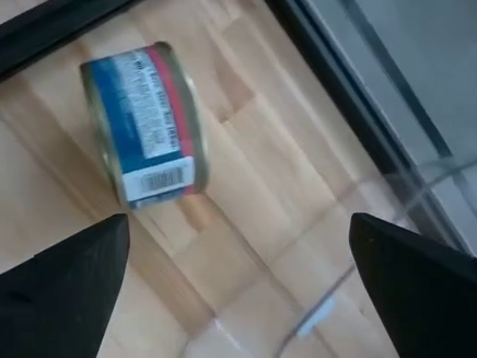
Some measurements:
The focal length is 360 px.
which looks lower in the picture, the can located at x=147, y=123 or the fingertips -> The fingertips
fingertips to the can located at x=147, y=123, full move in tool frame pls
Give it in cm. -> Left 3.8 cm, up 1.9 cm, forward 5.5 cm
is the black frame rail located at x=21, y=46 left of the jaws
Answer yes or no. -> Yes
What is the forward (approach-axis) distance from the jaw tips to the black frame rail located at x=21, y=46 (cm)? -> Approx. 10.9 cm
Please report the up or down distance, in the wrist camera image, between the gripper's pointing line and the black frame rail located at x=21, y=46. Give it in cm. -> Up 5.0 cm
